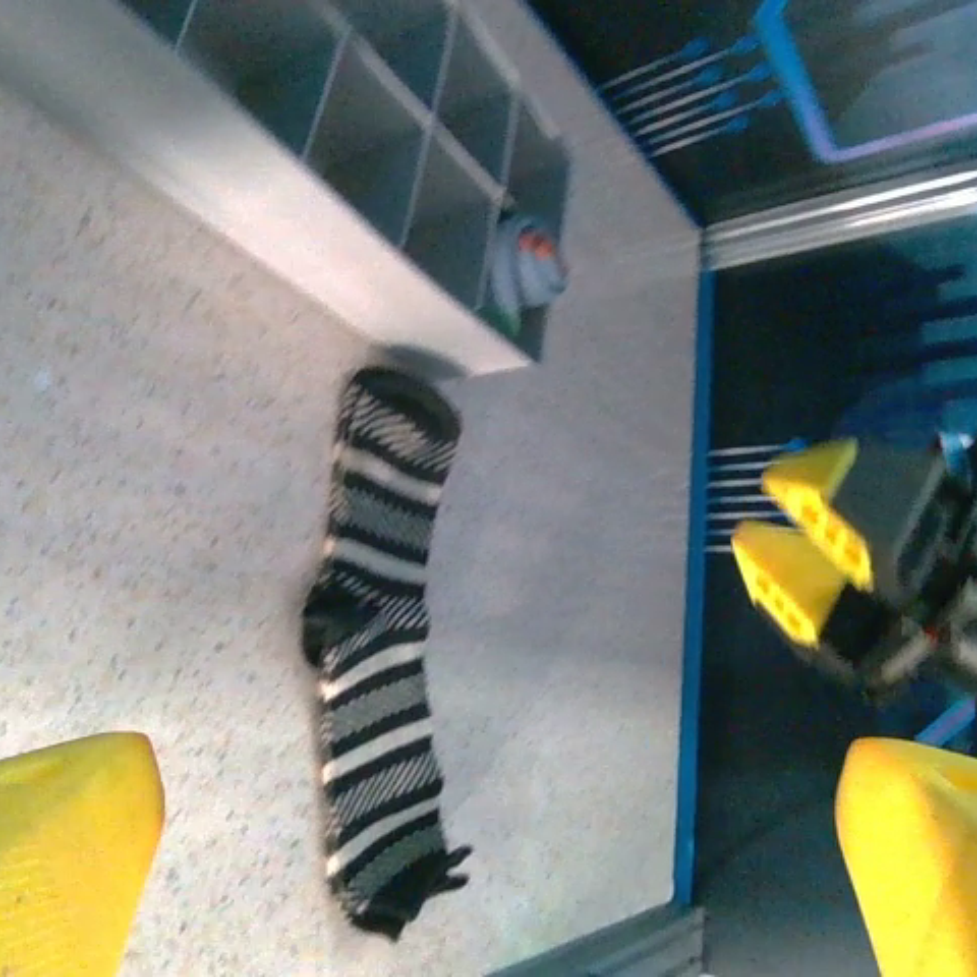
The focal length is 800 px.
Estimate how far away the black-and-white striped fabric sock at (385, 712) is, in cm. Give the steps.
Actual size ≈ 29.8 cm
Edges: (377, 369), (391, 936)
Size in pixels = √((391 − 377)² + (936 − 369)²) = 567 px
Distance from the camera = focal length × actual size ÷ size in pixels = 800 × 29.8 ÷ 567 = 42.0 cm
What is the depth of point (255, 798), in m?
0.376
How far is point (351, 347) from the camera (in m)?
0.445
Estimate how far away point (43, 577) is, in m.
0.304
